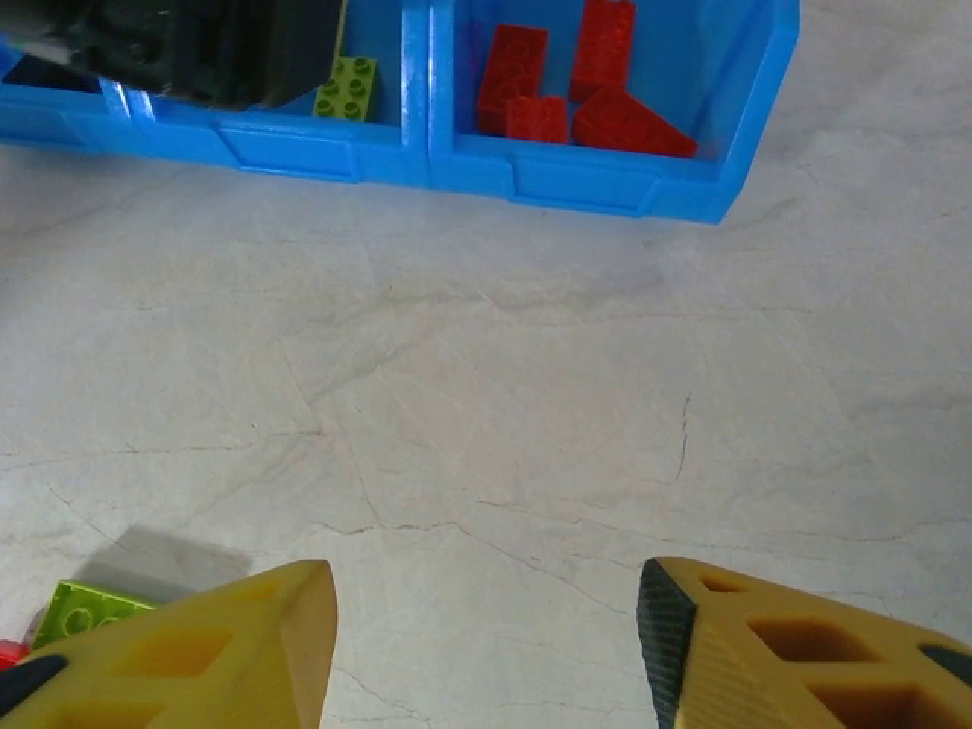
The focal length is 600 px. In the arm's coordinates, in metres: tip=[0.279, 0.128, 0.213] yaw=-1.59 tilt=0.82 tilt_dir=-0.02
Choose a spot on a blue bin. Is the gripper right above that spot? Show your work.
Blue bin: at (710, 59)
Spot straight below the gripper: (488, 590)
Error right in the picture: about 0.125 m
Error up in the picture: about 0.274 m
Picture right, in the arm's axes = (cos(yaw), sin(yaw)) = (cos(-1.59), sin(-1.59)) = (-0.019, -1.000)
Picture up, in the arm's axes = (-sin(yaw), cos(yaw)) = (1.000, -0.019)
Move = error right * picture right + error up * picture up = 0.125 * (-0.019, -1.000) + 0.274 * (1.000, -0.019) = (0.272, -0.130) m
Target = tip + move = (0.279, 0.128) + (0.272, -0.130) = (0.551, -0.002) m
Distance to move = sqrt(0.272^2 + (-0.130)^2) = 0.301 m
Lined up (within 0.02 m)? 0.301 >= 0.02, so no
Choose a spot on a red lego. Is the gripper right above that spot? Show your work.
Red lego: at (514, 67)
Spot straight below the gripper: (488, 590)
Error right in the picture: about 0.018 m
Error up in the picture: about 0.284 m
Picture right, in the arm's axes = (cos(yaw), sin(yaw)) = (cos(-1.59), sin(-1.59)) = (-0.019, -1.000)
Picture up, in the arm's axes = (-sin(yaw), cos(yaw)) = (1.000, -0.019)
Move = error right * picture right + error up * picture up = 0.018 * (-0.019, -1.000) + 0.284 * (1.000, -0.019) = (0.284, -0.023) m
Target = tip + move = (0.279, 0.128) + (0.284, -0.023) = (0.563, 0.105) m
Distance to move = sqrt(0.284^2 + (-0.023)^2) = 0.285 m
Lined up (within 0.02 m)? 0.285 >= 0.02, so no
